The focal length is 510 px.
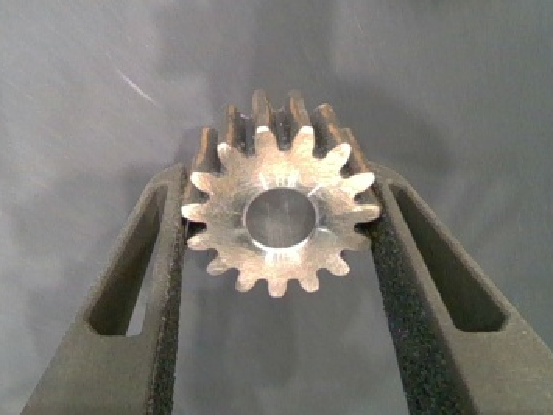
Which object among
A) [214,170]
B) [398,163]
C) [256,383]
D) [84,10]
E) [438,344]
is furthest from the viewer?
[256,383]

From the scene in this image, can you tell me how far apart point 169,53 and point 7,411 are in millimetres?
182

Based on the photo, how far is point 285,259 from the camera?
4.35 inches

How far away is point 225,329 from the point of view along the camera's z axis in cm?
21.0

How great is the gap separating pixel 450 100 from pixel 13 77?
0.501 ft

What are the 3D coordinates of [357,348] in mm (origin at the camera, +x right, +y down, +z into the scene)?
(33, 59, 215)

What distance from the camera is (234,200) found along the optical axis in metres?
0.10

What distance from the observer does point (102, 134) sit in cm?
17.9

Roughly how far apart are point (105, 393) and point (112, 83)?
0.430 ft

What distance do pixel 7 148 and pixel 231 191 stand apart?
12.2cm

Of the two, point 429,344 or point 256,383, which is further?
point 256,383

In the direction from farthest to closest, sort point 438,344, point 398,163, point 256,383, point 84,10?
point 256,383 → point 398,163 → point 84,10 → point 438,344

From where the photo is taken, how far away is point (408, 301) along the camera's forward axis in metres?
0.09

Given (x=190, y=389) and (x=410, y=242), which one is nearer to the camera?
(x=410, y=242)

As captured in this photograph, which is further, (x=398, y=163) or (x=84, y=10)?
(x=398, y=163)

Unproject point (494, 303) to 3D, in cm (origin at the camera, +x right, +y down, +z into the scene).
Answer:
(3.4, 1.5, 8.4)

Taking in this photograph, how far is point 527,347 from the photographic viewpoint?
7.7 centimetres

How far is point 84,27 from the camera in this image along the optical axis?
0.17 m

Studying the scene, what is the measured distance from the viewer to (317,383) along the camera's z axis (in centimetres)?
22.1

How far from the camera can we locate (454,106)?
17.8cm

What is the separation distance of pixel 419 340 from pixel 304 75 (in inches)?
4.34

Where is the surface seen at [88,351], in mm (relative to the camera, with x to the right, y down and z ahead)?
(-28, 21, 71)

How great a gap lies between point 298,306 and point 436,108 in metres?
0.09
